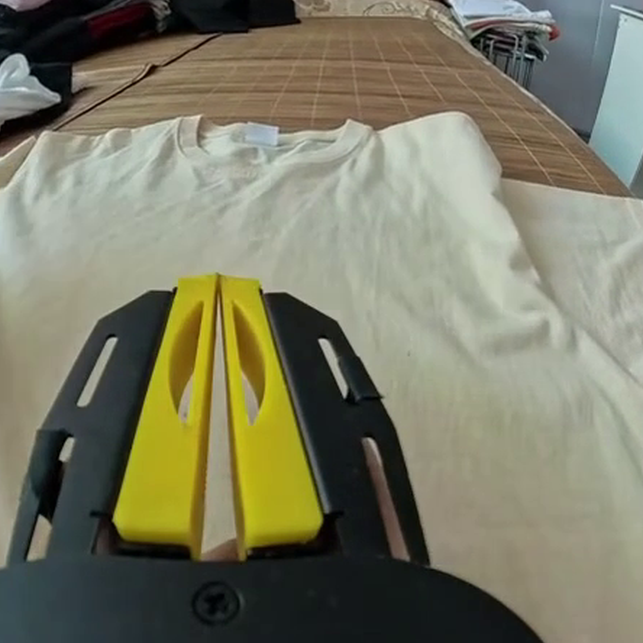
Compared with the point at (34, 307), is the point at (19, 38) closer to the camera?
No
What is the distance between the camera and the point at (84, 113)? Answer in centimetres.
52.4 centimetres
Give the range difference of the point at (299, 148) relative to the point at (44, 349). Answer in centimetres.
19.8 centimetres
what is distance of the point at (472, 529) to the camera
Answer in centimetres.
16.5 centimetres
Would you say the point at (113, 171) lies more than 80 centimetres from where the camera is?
No
